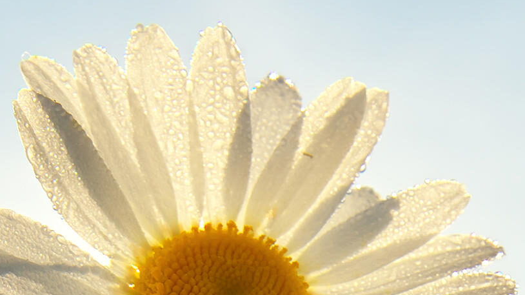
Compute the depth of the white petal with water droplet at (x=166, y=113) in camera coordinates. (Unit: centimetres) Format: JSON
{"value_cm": 9.5}

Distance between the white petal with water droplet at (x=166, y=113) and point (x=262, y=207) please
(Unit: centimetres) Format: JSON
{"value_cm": 1.3}

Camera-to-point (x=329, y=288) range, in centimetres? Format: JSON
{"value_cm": 10.7}

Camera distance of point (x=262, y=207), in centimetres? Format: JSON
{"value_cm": 10.3}

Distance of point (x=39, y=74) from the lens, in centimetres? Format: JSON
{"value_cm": 9.1}

